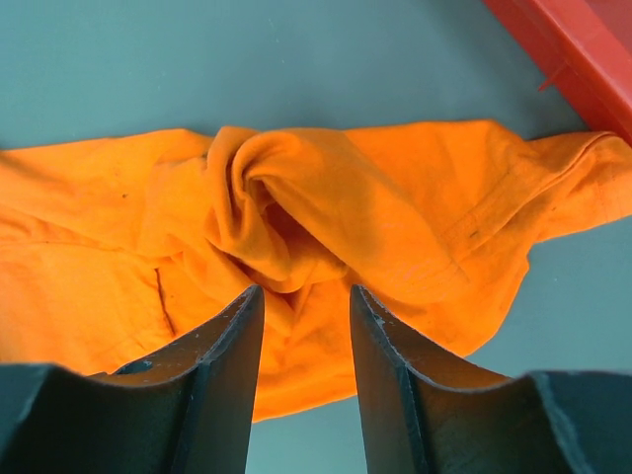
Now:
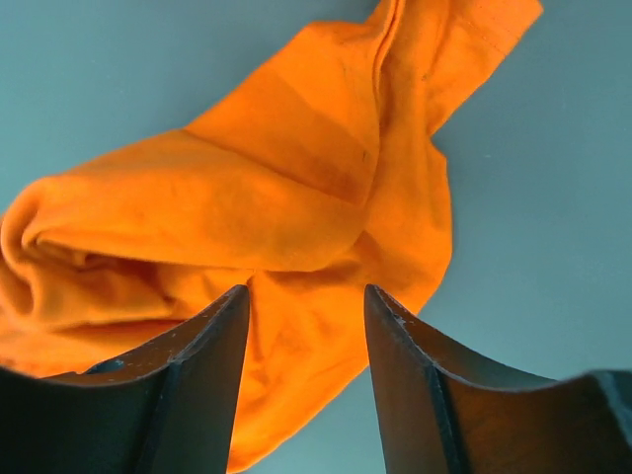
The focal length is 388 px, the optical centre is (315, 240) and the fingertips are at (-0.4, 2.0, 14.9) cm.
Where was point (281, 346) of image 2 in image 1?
[318, 342]
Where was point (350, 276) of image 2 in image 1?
[415, 316]
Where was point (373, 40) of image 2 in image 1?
[550, 173]
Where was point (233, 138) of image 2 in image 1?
[378, 162]
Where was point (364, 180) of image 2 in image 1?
[462, 250]
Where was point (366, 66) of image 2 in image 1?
[534, 186]
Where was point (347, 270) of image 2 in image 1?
[414, 310]
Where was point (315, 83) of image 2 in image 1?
[470, 163]
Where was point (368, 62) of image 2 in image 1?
[538, 185]
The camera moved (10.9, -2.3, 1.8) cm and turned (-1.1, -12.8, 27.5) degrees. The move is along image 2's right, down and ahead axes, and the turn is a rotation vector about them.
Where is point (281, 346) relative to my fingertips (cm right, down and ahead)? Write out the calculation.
Match in image 1: (318, 342)
Lens distortion: small
With the camera's turn undone = (318, 342) rotated by (1.1, 12.8, -27.5) degrees = (450, 304)
Disparity in x = 450 − 281 = 169 px
Pixels from centre = 450 − 315 = 135 px
Depth = (focal length × move right − pixels from centre × move ahead) ÷ disparity = (388 × 10.9 − 135 × 1.8) ÷ 169 = (4229.2 − 243) ÷ 169 = 3986.2 ÷ 169 = 23.6 cm
Right of the camera = (x − centre x) × depth ÷ focal length = (281 − 315) × 23.6 ÷ 388 = -2.1 cm
Down from the camera = (y − centre y) × depth ÷ focal length = (346 − 240) × 23.6 ÷ 388 = 6.4 cm
From the fingertips = (right, down, depth) − fingertips = (-2.1, 6.4, 23.6) − (-0.4, 2.0, 14.9) = (-1.7, 4.4, 8.7) cm
Would the fingertips close on that exact spot? no
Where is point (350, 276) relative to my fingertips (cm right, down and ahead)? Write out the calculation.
Match in image 1: (415, 316)
Lens distortion: small
With the camera's turn undone = (415, 316) rotated by (1.1, 12.8, -27.5) degrees = (537, 234)
Disparity in x = 537 − 350 = 187 px
Pixels from centre = 537 − 315 = 222 px
Depth = (focal length × move right − pixels from centre × move ahead) ÷ disparity = (388 × 10.9 − 222 × 1.8) ÷ 187 = (4229.2 − 399.6) ÷ 187 = 3829.6 ÷ 187 = 20.5 cm
Right of the camera = (x − centre x) × depth ÷ focal length = (350 − 315) × 20.5 ÷ 388 = 1.8 cm
Down from the camera = (y − centre y) × depth ÷ focal length = (276 − 240) × 20.5 ÷ 388 = 1.9 cm
From the fingertips = (right, down, depth) − fingertips = (1.8, 1.9, 20.5) − (-0.4, 2.0, 14.9) = (2.2, -0.1, 5.6) cm
Would the fingertips close on that exact spot? no
